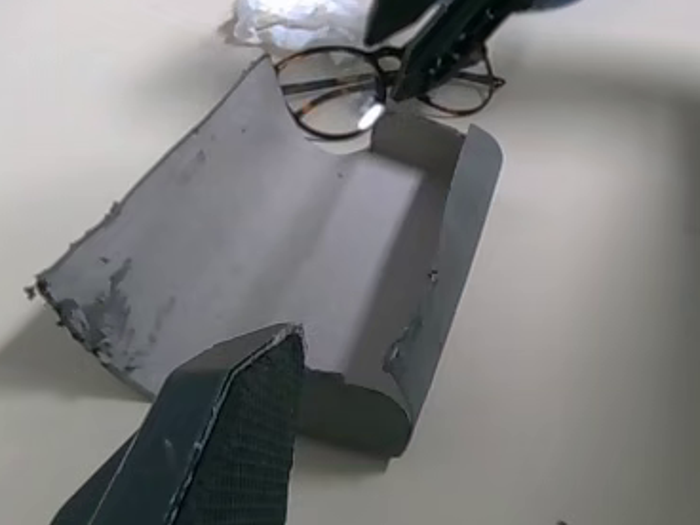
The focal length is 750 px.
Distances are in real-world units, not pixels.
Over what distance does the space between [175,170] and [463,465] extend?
5.56 inches

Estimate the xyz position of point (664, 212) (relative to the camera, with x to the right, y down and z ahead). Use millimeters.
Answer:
(143, -23, 328)

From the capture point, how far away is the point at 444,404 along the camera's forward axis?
23.9cm

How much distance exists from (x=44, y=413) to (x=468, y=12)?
0.241 m

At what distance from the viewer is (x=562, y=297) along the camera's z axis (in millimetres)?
281

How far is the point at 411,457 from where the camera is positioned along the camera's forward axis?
223mm

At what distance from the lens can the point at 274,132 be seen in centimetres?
33.2

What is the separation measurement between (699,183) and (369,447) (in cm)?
22.5

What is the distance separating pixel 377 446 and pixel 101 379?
3.48 inches

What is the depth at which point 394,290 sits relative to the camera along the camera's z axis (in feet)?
0.914

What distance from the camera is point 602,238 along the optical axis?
310 millimetres

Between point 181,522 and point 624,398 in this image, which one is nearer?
point 181,522

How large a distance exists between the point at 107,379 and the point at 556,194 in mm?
202

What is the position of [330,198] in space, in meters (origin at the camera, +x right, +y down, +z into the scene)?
(-0.008, -0.027, 0.318)

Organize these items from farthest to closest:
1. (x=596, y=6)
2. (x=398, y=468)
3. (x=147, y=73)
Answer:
(x=596, y=6)
(x=147, y=73)
(x=398, y=468)

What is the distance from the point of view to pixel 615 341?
0.265 meters

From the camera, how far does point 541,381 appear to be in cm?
24.8

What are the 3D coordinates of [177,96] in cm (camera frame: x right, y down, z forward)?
(-8.1, -8.0, 37.3)

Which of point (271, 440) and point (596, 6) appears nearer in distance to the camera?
point (271, 440)

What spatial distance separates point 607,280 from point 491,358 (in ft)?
0.227

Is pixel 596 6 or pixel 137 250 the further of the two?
pixel 596 6

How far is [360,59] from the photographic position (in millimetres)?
410

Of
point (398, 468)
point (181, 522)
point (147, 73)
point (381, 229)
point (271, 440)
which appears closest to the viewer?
point (181, 522)
